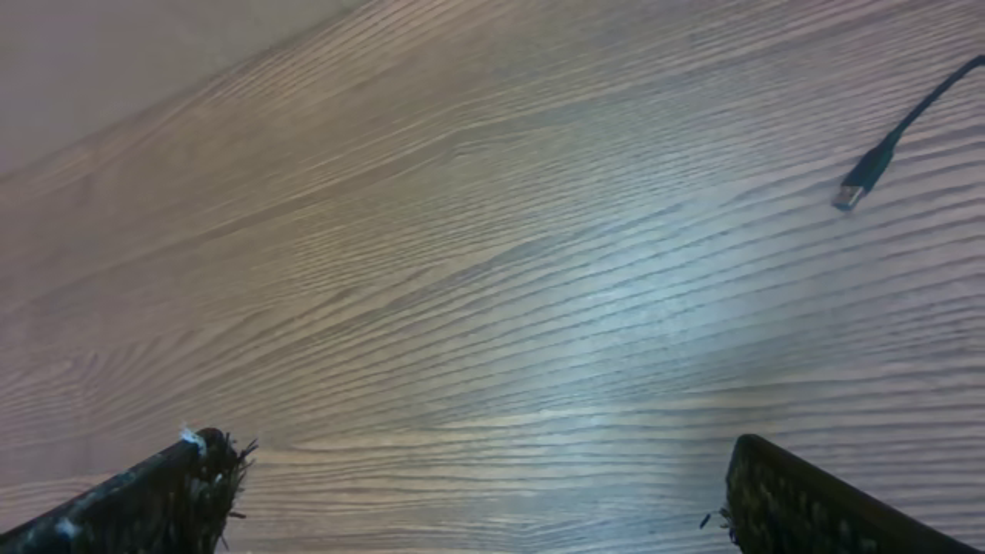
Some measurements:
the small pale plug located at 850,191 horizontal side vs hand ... Right.
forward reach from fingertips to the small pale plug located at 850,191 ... 0.22 meters.
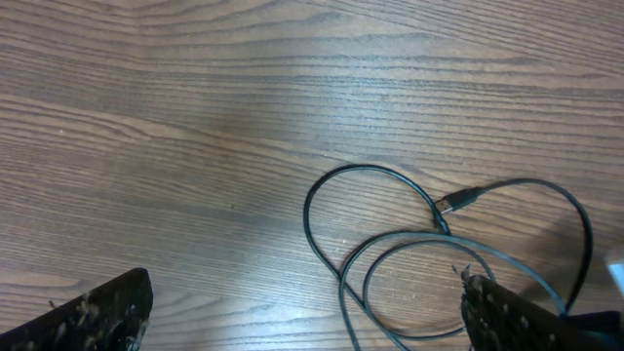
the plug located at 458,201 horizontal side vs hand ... Right.
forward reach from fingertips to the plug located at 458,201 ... 0.19 meters.
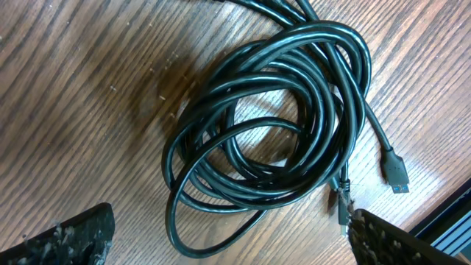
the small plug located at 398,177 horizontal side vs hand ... Right.
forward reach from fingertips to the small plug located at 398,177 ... 0.08 meters.
